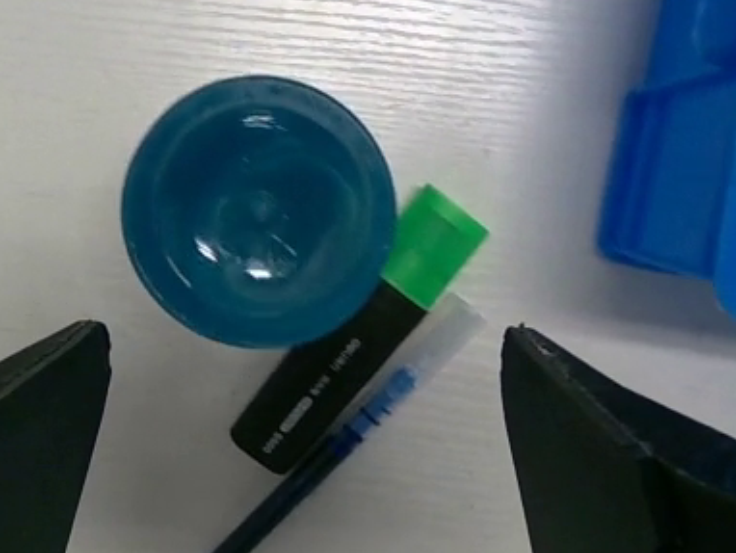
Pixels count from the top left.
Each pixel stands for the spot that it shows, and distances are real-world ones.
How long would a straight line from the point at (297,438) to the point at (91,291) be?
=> 0.082 metres.
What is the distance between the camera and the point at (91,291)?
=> 0.243 metres.
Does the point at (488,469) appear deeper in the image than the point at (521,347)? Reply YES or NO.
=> YES.
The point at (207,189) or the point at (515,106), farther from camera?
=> The point at (515,106).
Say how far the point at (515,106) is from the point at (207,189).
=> 0.115 metres.
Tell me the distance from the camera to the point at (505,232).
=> 0.252 metres.
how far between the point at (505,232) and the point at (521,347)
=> 0.122 metres.
